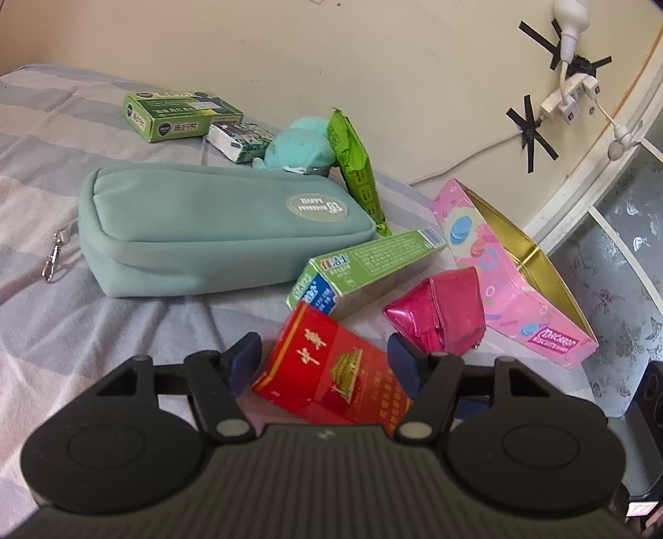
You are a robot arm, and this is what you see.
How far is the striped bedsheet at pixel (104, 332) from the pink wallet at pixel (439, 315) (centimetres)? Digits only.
20.8
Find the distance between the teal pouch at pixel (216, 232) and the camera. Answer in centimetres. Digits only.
15.4
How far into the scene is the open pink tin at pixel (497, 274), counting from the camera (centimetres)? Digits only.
31.7
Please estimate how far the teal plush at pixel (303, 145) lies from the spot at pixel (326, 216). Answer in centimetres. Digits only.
8.3
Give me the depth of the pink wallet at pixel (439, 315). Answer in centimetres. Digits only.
20.8
